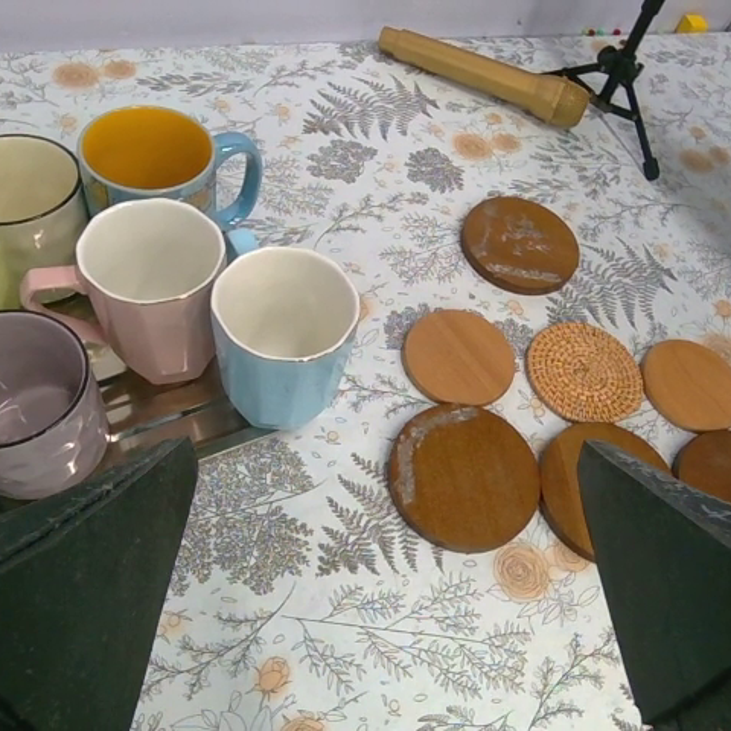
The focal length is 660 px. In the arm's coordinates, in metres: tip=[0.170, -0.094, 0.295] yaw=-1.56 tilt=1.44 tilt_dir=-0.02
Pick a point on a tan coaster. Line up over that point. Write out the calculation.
Tan coaster: at (460, 463)
Going straight down, the gripper lands at: (303, 659)
Error right in the image: about 0.100 m
Error up in the image: about 0.130 m
Image right, in the arm's axes = (cos(yaw), sin(yaw)) = (cos(-1.56), sin(-1.56)) = (0.011, -1.000)
Image up, in the arm's axes = (-sin(yaw), cos(yaw)) = (1.000, 0.011)
Move = error right * image right + error up * image up = 0.100 * (0.011, -1.000) + 0.130 * (1.000, 0.011) = (0.131, -0.099) m
New position = tip + move = (0.170, -0.094) + (0.131, -0.099) = (0.301, -0.193) m
Length of the move = sqrt(0.131^2 + (-0.099)^2) = 0.164 m
Lined up before moving (within 0.02 m)? 0.164 >= 0.02, so no
